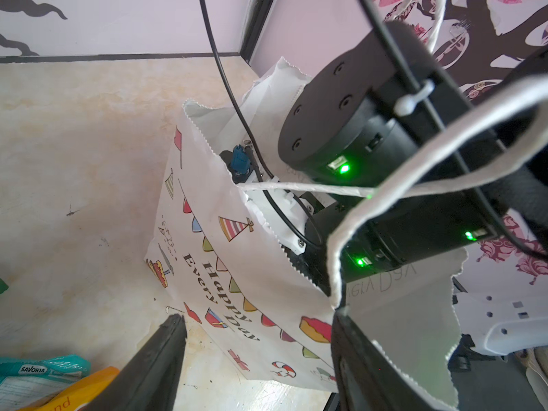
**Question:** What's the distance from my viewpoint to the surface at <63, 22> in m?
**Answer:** 0.392 m

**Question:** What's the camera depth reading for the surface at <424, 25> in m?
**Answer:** 0.484 m

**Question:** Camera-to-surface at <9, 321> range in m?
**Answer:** 0.224 m

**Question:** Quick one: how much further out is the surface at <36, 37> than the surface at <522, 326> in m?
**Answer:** 0.089 m

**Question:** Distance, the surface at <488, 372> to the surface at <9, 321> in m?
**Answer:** 0.811 m

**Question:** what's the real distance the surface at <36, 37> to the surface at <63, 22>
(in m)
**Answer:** 0.054 m

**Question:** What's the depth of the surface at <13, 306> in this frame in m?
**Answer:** 0.230 m

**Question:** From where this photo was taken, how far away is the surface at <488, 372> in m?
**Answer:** 0.530 m

